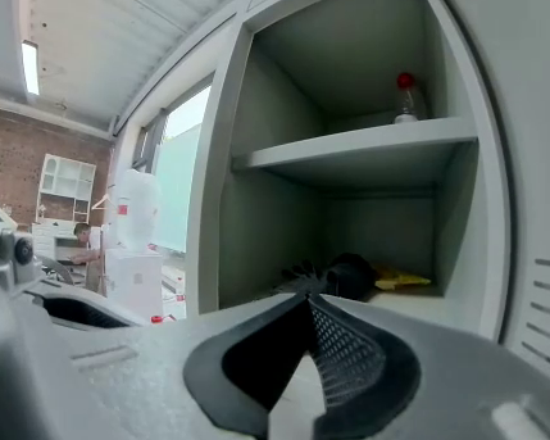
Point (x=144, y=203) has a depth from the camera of 109.2 cm.
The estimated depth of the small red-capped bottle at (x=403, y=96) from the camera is 29.3 cm.
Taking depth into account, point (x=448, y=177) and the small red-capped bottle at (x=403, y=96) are 20.9 cm apart.
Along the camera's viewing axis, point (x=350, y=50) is 25.8 cm out.
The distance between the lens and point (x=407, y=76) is 27.4 cm.
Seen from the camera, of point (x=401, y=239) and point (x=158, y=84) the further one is point (x=158, y=84).
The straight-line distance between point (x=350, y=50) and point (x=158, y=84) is 263.5 cm.
